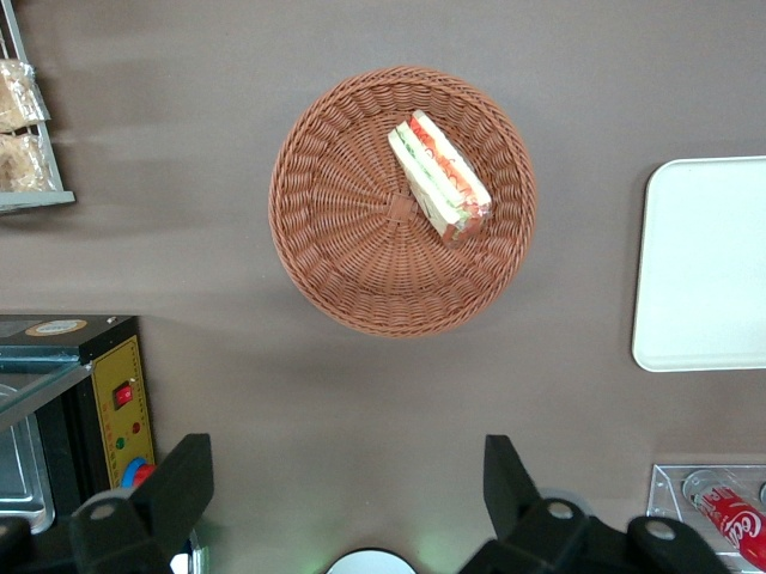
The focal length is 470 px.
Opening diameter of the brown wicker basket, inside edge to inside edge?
27.5 cm.
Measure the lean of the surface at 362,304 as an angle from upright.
38 deg.
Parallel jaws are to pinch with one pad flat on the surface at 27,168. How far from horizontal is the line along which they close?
76 deg.
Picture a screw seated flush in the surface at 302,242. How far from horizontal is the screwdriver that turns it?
34 deg.
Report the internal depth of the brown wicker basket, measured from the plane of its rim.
4.4 cm.
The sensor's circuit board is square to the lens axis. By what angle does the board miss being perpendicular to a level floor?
77 deg.
